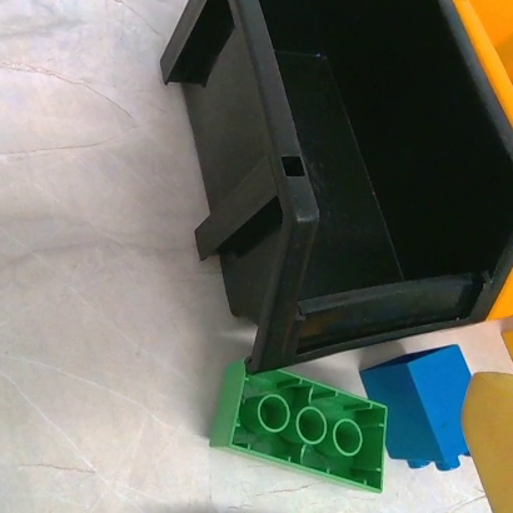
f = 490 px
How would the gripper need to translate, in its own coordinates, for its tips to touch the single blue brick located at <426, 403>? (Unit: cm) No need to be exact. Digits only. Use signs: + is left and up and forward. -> (-8, -8, 7)
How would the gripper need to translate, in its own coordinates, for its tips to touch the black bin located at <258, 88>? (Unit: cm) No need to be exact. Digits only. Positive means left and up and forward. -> (-1, 4, 9)
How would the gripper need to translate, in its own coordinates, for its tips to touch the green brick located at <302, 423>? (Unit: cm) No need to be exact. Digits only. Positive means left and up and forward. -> (-3, -8, 7)
